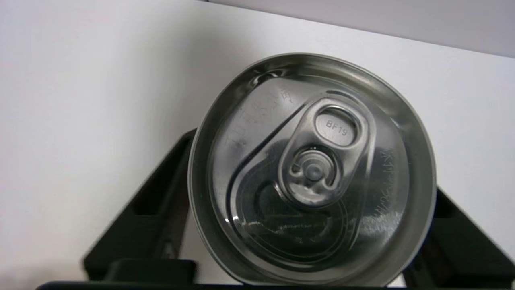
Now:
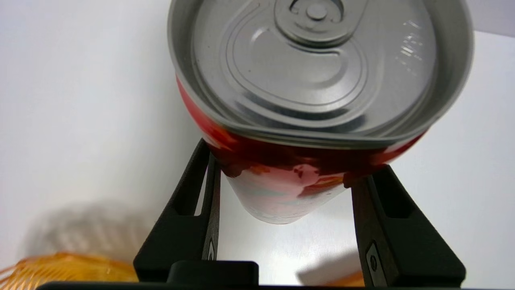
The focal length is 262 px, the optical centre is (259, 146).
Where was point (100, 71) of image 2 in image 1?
[34, 85]
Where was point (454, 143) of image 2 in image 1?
[493, 174]
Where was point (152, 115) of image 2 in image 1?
[103, 144]
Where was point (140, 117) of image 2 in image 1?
[87, 146]
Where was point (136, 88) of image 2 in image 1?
[82, 108]
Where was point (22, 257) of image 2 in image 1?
out of view
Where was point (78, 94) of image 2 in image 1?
[4, 116]
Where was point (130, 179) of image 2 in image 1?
[75, 229]
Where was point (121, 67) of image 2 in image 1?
[62, 80]
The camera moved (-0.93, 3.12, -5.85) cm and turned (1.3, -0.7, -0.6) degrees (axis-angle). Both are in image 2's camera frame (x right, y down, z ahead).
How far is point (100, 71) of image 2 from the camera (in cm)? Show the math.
In image 1: (34, 85)
Lens distortion: small
Without the rotation = (34, 85) rotated by (-1.3, 0.7, 0.6) degrees = (41, 90)
Shift in x = 41 - 100 = -59 px
Pixels from centre = 41 - 259 = -218 px
Depth = (focal length * move right - pixels from centre * move ahead) / shift = (262 * (-0.93) - (-218) * (-5.85)) / (-59) = (-243.66 - 1275.3) / (-59) = -1518.96 / (-59) = 25.7 cm
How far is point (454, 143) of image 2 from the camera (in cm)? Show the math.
In image 1: (493, 174)
Lens distortion: small
Without the rotation = (493, 174) rotated by (-1.3, 0.7, 0.6) degrees = (499, 183)
Shift in x = 499 - 454 = 45 px
Pixels from centre = 499 - 259 = 240 px
Depth = (focal length * move right - pixels from centre * move ahead) / shift = (262 * (-0.93) - 240 * (-5.85)) / 45 = (-243.66 - (-1404)) / 45 = 1160.34 / 45 = 25.8 cm
